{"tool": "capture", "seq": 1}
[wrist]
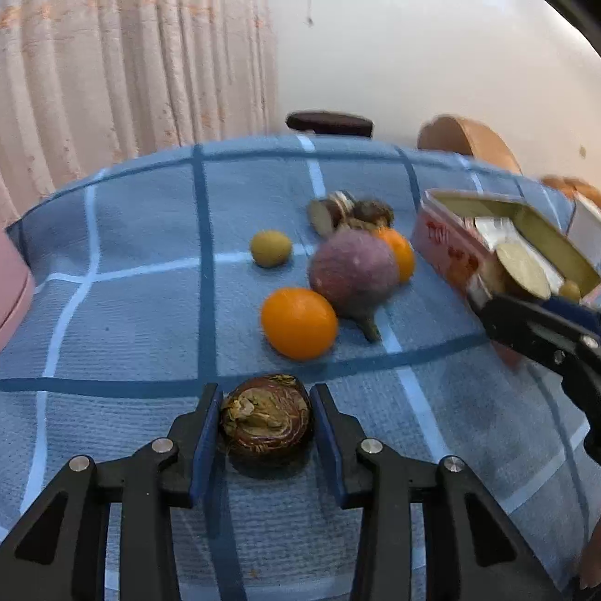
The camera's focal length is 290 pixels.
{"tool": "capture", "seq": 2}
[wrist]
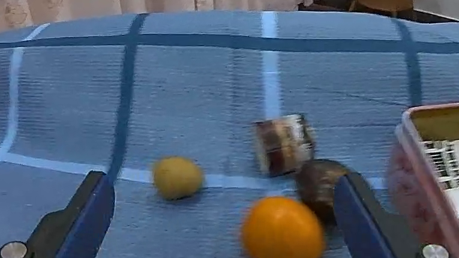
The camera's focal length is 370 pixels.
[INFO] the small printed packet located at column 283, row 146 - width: 3 centimetres
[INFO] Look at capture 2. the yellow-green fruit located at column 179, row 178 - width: 3 centimetres
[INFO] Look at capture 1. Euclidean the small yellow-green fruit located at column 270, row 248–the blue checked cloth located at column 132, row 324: 10 centimetres
